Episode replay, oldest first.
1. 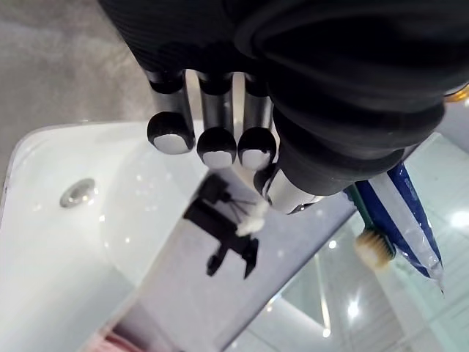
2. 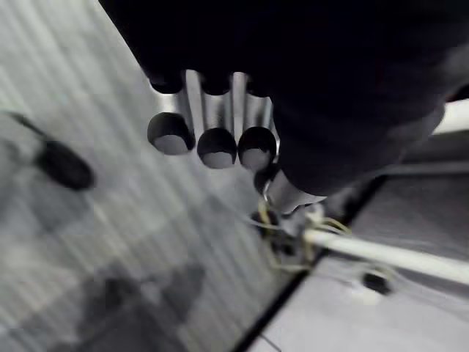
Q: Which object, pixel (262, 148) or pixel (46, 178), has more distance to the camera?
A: pixel (46, 178)
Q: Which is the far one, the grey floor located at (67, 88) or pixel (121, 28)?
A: the grey floor located at (67, 88)
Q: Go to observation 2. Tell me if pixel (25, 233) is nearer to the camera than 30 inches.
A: yep
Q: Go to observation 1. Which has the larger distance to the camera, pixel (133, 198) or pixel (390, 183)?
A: pixel (133, 198)
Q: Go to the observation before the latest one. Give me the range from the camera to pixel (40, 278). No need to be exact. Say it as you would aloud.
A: twelve inches
